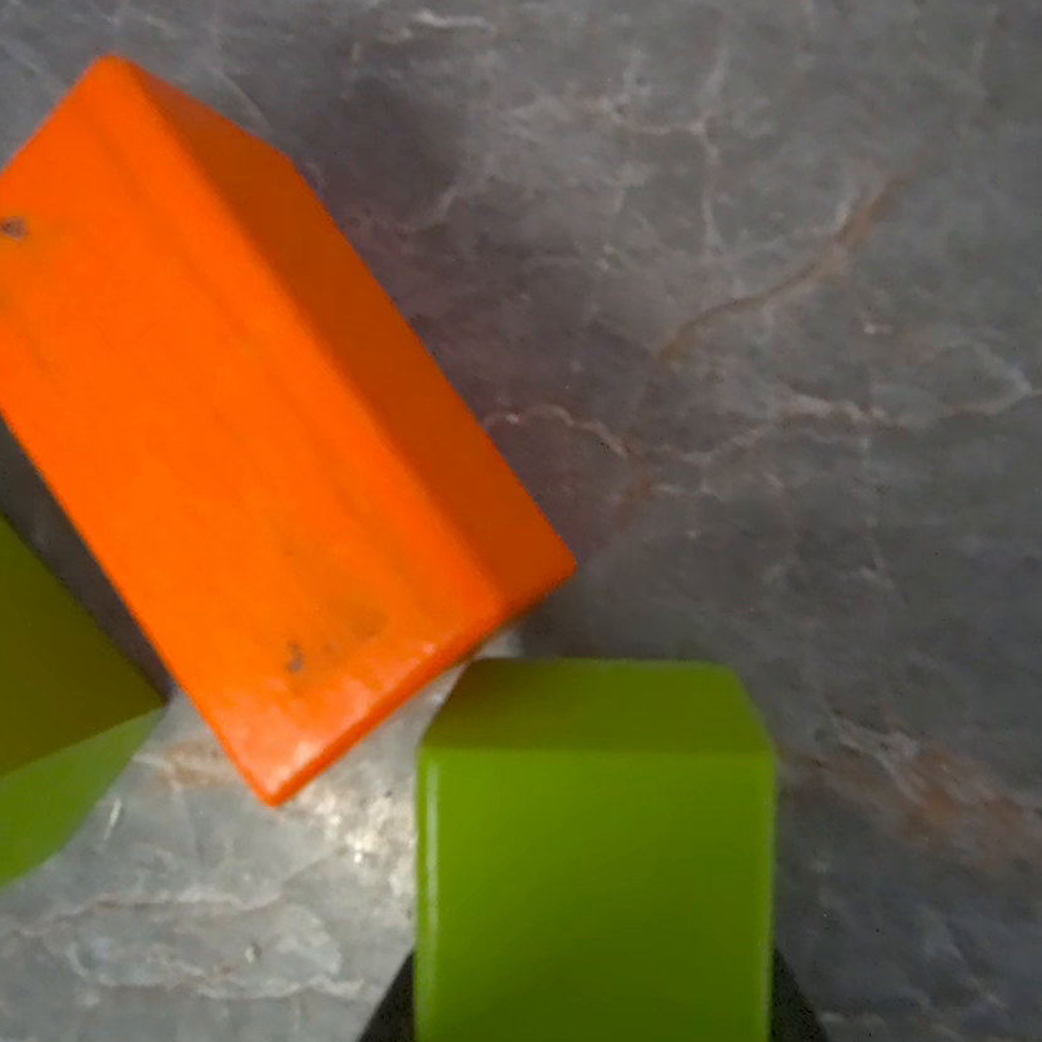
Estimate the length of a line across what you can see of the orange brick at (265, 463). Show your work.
Physical span ~ 5.9 cm
Edge pixels: (35, 136), (423, 686)
Span in the image = sqrt((423 - 35)**2 + (686 - 136)**2) = 673 px
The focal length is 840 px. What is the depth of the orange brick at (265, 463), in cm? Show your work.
Distance from the camera = focal length * physical span / span in the image = 840 * 5.9 / 673 = 7.4 cm
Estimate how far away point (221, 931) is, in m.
0.113
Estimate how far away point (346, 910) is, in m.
0.109
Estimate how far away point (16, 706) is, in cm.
9.4
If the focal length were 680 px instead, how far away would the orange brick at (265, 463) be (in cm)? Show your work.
Distance from the camera = focal length * physical span / span in the image = 680 * 5.9 / 673 = 6.0 cm
